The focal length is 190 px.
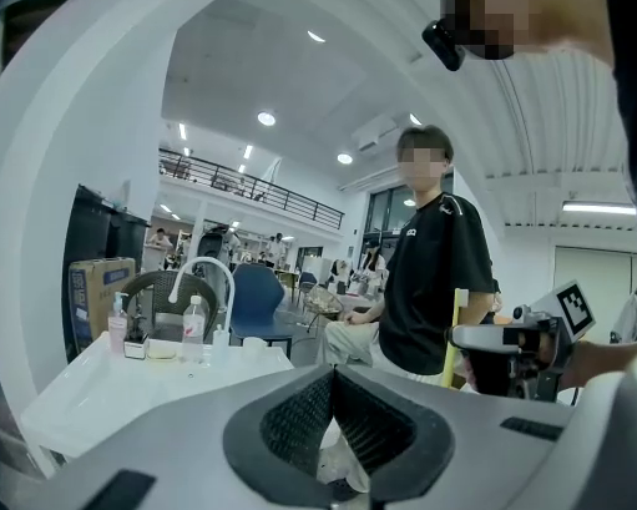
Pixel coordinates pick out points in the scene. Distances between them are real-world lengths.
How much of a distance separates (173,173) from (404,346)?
6.903 meters

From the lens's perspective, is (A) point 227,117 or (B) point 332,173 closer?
(A) point 227,117

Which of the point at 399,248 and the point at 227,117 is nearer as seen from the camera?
the point at 399,248

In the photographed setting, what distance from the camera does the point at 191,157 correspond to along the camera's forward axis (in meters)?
4.938

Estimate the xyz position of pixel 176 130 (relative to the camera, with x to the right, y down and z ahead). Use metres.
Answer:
(-4.392, -3.903, 4.551)

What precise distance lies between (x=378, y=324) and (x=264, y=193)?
247.09 inches

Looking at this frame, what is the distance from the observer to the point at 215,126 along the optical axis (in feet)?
16.201

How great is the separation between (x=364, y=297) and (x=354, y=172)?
5.647 metres

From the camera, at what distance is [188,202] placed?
5055 mm

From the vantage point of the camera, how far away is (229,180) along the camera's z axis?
5.748 metres

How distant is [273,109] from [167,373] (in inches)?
244.87

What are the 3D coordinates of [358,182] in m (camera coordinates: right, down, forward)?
(1.380, -2.570, 6.372)

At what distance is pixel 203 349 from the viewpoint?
1.909ft

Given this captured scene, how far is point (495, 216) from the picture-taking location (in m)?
2.471

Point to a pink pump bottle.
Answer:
(116, 323)

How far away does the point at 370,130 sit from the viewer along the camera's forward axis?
4.676 meters

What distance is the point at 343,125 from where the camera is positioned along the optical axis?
486.1cm

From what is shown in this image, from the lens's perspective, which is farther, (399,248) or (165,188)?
(165,188)
